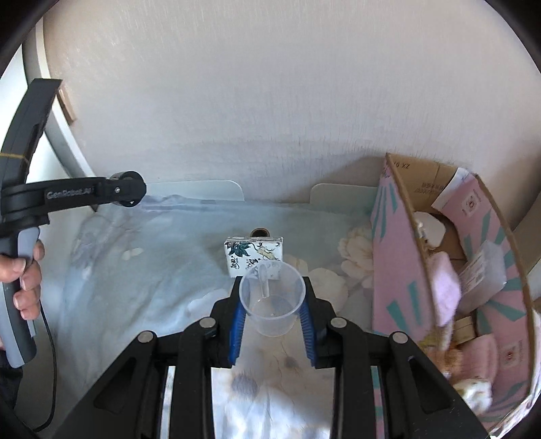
From where this photo was taken, how far away is point (382,97) in meters?
0.170
Give me the range from the camera to point (153,135). Use meters.
0.246
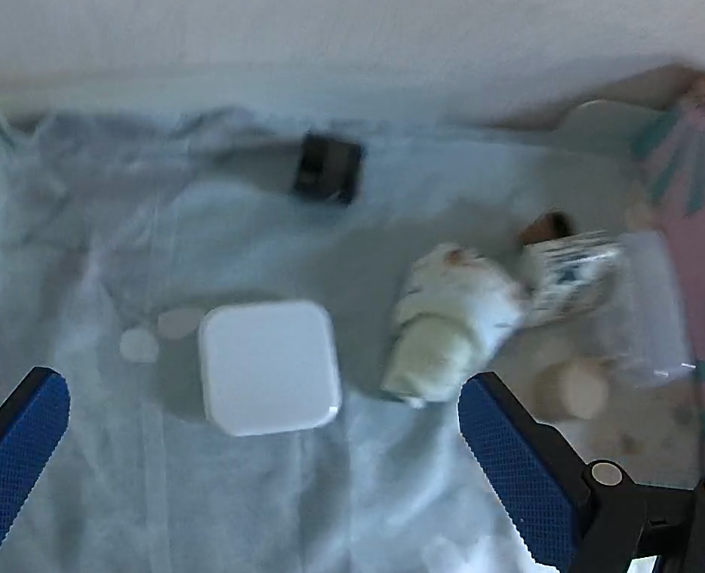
From where this photo was taken, how far away is point (466,546) in meters?
0.179
Give me the range from the camera to point (333,213). Use meters.
0.218
